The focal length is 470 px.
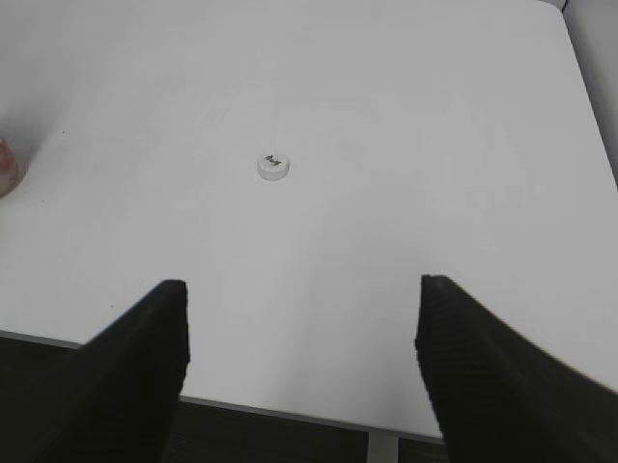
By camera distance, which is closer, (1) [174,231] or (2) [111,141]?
(1) [174,231]

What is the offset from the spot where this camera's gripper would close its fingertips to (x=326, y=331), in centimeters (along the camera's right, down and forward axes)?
(1.3, 6.6, 24.5)

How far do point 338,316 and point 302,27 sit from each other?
38.5 centimetres

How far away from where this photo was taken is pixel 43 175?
17.34 inches

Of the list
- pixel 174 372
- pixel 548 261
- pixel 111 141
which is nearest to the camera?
pixel 174 372

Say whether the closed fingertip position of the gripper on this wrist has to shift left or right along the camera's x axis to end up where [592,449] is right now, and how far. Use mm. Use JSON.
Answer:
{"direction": "right", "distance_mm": 34}

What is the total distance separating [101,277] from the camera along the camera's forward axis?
1.260 feet

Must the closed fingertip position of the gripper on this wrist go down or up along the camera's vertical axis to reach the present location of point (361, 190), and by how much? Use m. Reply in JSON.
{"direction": "up", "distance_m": 0.047}

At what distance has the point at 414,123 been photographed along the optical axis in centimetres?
50.3

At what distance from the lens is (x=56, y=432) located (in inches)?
2.42

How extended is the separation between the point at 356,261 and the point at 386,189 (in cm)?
8.6

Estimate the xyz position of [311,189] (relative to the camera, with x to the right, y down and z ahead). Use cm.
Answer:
(0.0, -2.3, 44.6)

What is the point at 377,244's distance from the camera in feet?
1.357

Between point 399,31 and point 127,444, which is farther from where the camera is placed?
point 399,31

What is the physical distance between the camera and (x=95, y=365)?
8.0cm

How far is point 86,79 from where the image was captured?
0.518 meters

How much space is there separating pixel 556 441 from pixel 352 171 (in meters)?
0.407

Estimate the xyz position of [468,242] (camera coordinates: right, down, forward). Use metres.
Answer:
(0.139, 0.026, 0.419)

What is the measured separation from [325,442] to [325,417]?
821mm

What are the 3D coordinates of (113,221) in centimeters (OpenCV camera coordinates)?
(-17.2, 0.7, 41.5)

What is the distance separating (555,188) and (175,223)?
359mm

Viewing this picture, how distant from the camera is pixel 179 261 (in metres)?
0.396

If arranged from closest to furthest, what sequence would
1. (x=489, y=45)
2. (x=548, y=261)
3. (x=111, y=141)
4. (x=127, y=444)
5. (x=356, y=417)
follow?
1. (x=127, y=444)
2. (x=356, y=417)
3. (x=548, y=261)
4. (x=111, y=141)
5. (x=489, y=45)

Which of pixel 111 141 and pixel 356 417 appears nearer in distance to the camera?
pixel 356 417

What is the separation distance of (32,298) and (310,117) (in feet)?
0.995

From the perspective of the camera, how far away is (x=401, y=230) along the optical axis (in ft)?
1.391

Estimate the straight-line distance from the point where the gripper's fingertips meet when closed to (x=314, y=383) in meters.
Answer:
0.242
